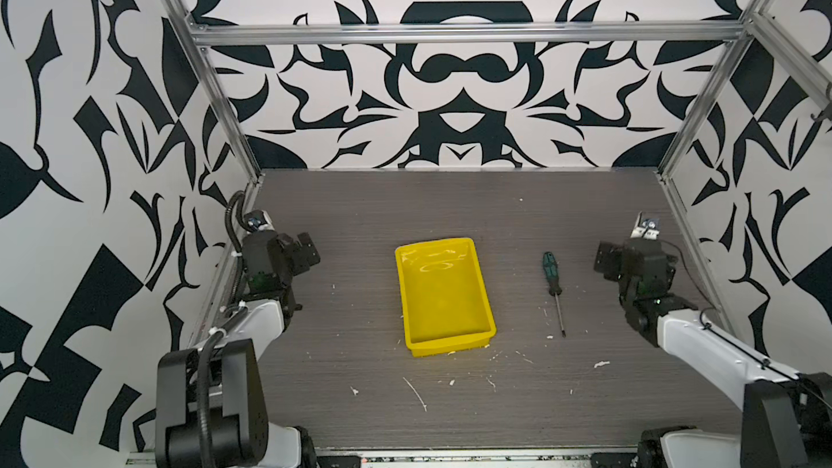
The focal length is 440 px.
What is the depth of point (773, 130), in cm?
88.3
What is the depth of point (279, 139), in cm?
119.7
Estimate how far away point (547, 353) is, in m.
0.910
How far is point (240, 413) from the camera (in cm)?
44.4
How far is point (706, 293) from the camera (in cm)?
102.6
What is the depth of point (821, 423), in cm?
45.7
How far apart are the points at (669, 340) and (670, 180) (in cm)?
80.5
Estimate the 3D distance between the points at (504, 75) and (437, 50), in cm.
17.5
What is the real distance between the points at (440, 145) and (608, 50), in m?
0.485
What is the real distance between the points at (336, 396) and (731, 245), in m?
0.938
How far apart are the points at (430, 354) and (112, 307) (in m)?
0.582
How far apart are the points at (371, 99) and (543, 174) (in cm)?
52.8
